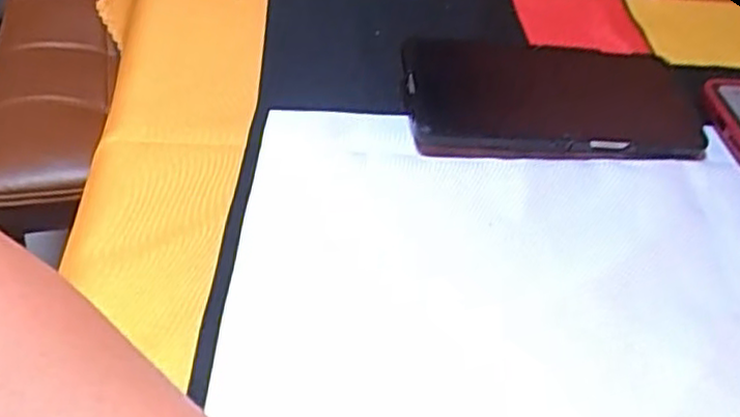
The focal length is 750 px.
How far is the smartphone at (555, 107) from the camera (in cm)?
41.1
